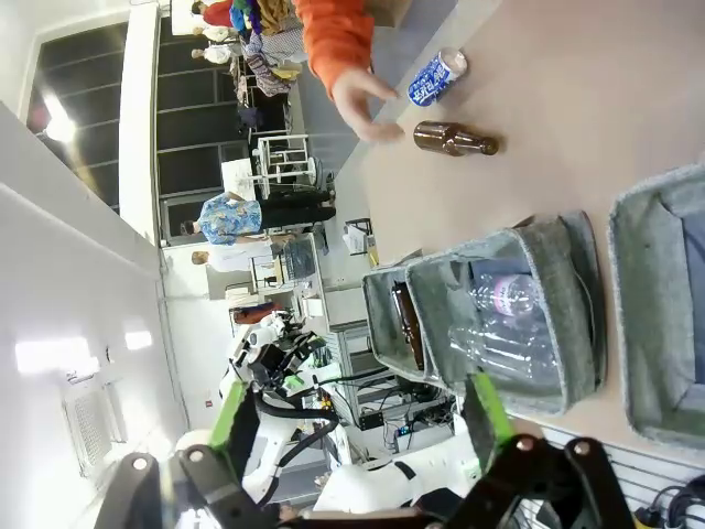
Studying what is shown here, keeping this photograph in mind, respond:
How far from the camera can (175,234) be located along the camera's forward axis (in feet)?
19.842

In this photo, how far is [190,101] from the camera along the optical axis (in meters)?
6.199

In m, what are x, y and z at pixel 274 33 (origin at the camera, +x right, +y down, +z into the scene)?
(-0.487, -1.500, 2.150)

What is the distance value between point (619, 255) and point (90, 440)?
3341 mm

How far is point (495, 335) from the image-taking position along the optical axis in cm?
59.6

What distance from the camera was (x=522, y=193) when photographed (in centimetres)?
50.0

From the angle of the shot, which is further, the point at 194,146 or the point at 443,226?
the point at 194,146

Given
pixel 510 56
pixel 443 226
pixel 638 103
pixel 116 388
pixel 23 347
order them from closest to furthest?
1. pixel 638 103
2. pixel 510 56
3. pixel 443 226
4. pixel 23 347
5. pixel 116 388

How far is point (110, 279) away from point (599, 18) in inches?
172.17

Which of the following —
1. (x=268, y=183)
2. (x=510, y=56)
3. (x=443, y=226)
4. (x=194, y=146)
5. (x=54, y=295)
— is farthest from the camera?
(x=194, y=146)

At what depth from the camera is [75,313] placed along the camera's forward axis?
8.779 feet

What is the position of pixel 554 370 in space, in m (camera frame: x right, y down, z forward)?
(0.267, 0.130, 0.465)

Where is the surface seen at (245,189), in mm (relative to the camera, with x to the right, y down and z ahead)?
(-1501, -1162, 5332)

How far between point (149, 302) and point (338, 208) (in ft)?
9.733

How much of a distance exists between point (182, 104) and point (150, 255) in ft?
9.268

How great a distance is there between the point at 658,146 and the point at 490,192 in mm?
297

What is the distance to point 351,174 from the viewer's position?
3.978m

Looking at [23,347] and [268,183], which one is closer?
[23,347]

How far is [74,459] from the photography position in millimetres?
2052

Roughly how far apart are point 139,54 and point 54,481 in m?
6.788

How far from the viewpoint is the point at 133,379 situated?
3801mm

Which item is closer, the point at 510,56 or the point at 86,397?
the point at 510,56

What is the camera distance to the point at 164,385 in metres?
4.985
